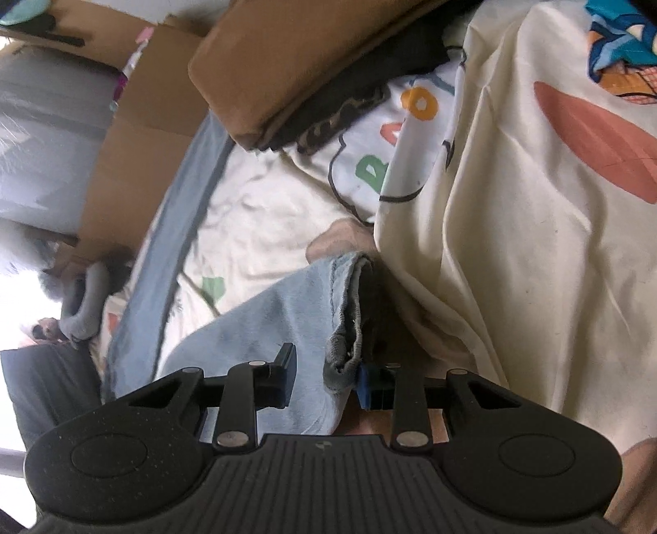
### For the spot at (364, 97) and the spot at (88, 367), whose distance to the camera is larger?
the spot at (88, 367)

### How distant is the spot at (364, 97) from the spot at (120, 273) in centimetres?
roughly 94.6 cm

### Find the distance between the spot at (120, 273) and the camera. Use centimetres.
roughly 83.2 cm

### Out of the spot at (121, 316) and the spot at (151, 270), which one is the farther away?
the spot at (121, 316)

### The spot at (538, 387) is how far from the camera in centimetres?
roughly 12.8 cm

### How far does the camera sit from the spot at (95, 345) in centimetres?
roughly 79.9 cm

